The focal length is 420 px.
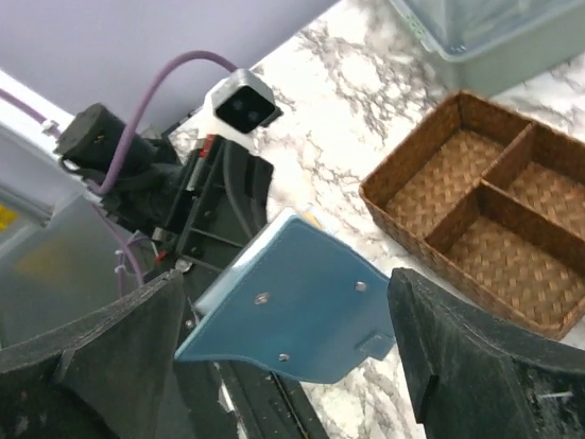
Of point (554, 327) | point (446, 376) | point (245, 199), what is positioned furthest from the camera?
point (554, 327)

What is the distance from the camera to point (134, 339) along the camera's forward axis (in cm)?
10.6

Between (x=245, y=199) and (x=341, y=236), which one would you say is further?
(x=341, y=236)

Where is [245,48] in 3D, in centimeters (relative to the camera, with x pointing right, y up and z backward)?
(-9.7, 35.7, -87.4)

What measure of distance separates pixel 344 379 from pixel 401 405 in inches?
2.80

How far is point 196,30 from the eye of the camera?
80.5 cm

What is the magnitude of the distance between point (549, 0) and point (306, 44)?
450 mm

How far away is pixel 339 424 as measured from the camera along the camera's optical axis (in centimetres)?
46.1

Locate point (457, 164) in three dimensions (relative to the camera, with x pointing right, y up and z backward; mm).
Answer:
(220, 73, -550)

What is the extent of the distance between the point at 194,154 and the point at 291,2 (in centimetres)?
65.5

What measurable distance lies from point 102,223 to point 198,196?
565 millimetres

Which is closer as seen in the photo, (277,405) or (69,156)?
(69,156)

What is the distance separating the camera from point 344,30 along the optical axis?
785 mm

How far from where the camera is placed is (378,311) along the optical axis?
0.879 ft

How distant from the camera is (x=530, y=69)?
54.5cm

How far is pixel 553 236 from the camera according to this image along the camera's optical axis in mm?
413

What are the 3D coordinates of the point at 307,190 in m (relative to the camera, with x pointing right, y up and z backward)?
(0.023, 0.044, -0.640)

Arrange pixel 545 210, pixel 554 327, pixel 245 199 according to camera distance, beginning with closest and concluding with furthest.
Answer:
pixel 245 199
pixel 554 327
pixel 545 210

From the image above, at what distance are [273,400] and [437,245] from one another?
273mm

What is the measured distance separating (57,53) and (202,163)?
0.57 metres

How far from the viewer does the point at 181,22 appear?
2.565 feet

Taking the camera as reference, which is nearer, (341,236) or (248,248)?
(248,248)

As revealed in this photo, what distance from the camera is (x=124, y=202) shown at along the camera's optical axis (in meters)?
0.37
